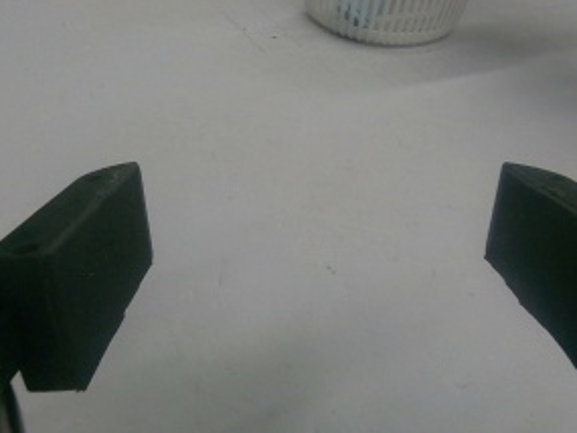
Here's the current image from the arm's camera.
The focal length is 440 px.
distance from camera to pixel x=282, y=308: 15.8 cm
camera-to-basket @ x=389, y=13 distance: 29.6 cm
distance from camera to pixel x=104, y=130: 21.6 cm
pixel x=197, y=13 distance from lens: 32.2 cm
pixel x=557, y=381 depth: 15.1 cm
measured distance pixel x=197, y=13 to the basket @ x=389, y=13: 13.8 cm
